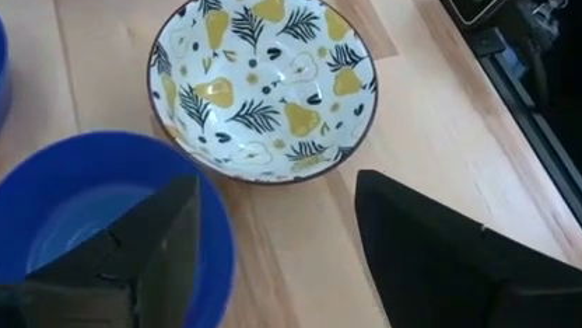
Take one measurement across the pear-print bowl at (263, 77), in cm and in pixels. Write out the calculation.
True size ≈ 12.1 cm
Opposite edges: (161, 31), (366, 134)
Apparent size = √((366 − 161)² + (134 − 31)²) = 229 px
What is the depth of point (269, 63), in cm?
28.7
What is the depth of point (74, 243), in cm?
24.3
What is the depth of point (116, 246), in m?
0.068
